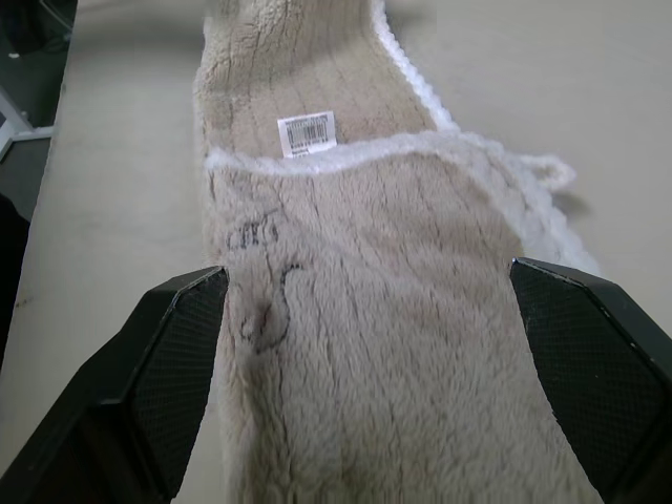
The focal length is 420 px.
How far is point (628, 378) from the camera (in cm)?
6.3
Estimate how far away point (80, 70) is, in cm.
25.5
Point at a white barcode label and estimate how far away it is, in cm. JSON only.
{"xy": [307, 133], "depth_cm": 16.2}
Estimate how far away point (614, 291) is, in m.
0.07
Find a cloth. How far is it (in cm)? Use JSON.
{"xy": [358, 368], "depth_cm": 10.3}
